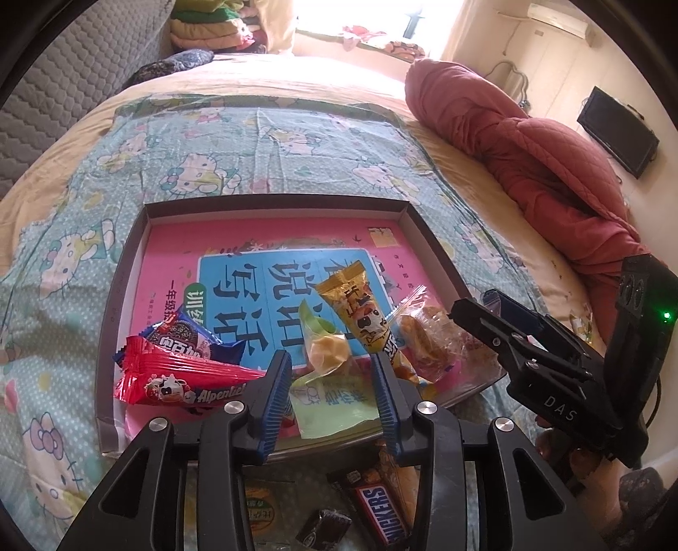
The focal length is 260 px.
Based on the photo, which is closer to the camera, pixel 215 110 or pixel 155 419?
pixel 155 419

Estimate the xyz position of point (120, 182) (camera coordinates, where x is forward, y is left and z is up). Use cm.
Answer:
(24.3, 28.8, 14.6)

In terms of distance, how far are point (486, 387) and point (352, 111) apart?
2.047 ft

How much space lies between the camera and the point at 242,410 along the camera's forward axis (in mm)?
74

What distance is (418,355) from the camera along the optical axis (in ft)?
0.600

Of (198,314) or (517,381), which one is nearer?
(517,381)

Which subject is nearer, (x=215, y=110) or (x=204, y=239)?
(x=204, y=239)

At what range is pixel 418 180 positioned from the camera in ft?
1.364

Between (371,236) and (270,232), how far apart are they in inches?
4.27

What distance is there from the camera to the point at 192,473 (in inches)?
4.66

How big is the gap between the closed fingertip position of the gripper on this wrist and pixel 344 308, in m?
0.058

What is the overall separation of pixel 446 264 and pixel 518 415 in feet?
0.575

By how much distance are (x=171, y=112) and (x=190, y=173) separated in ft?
0.906

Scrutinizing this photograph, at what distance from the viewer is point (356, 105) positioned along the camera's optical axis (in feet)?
1.771

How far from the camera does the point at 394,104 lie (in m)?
0.744

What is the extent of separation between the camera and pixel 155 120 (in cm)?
34.1

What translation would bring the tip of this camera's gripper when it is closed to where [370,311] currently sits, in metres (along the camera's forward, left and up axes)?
(0.047, -0.025, 0.021)

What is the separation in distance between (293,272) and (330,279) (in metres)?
0.048

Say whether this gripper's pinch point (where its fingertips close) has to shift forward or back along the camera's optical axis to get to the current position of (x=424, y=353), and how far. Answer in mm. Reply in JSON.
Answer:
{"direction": "forward", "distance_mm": 52}

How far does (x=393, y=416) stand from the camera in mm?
76

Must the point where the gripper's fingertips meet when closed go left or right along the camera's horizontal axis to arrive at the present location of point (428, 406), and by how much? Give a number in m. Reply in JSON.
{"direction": "right", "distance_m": 0.032}

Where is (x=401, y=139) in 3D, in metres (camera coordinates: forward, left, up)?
(0.506, -0.152, 0.340)

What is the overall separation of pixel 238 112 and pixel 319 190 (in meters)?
0.300

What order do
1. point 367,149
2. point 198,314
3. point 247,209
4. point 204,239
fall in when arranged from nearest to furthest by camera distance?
point 198,314 → point 204,239 → point 247,209 → point 367,149

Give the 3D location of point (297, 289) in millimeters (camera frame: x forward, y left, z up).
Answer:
(218, 31, 1)

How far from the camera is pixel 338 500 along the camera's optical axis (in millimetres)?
131

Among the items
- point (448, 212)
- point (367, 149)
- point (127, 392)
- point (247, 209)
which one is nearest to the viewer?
point (127, 392)
